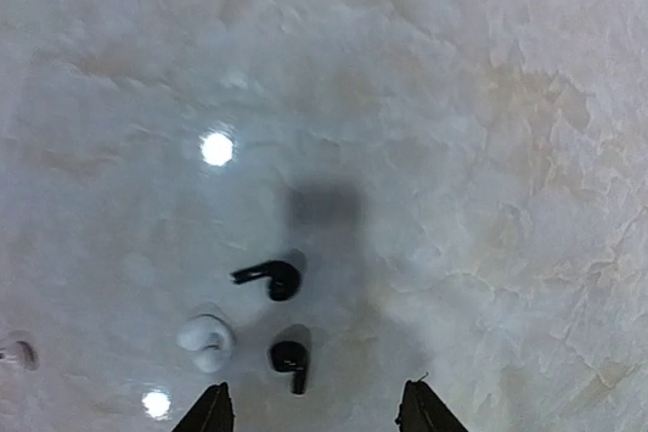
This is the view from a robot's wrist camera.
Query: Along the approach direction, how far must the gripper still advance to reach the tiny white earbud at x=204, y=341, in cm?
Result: 7.8
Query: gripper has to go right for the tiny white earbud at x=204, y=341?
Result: No
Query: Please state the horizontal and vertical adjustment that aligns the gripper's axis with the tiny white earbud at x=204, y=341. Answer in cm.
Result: 5.3 left, 5.8 down
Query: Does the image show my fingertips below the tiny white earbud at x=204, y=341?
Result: Yes
